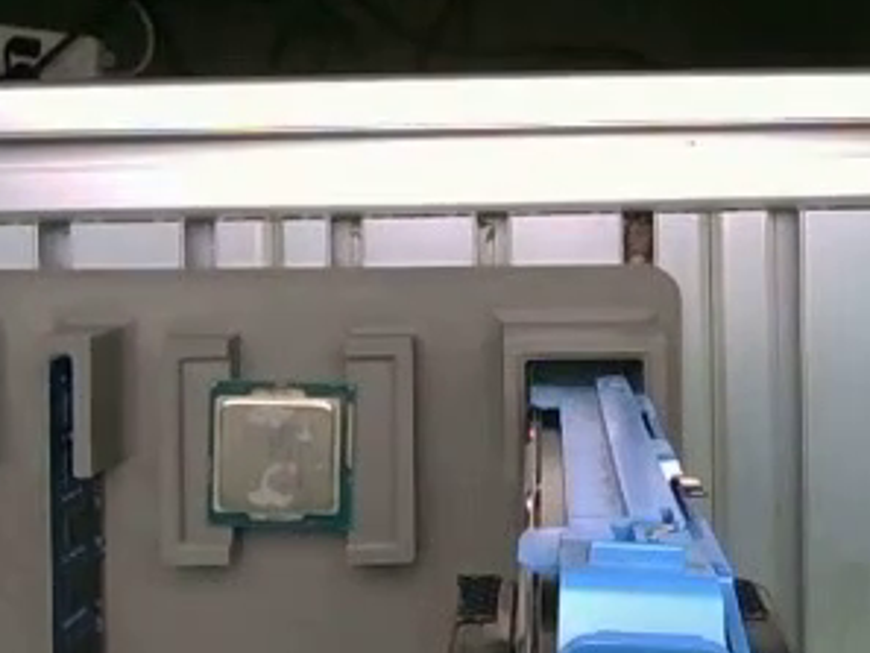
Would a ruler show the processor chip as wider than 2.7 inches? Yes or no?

no

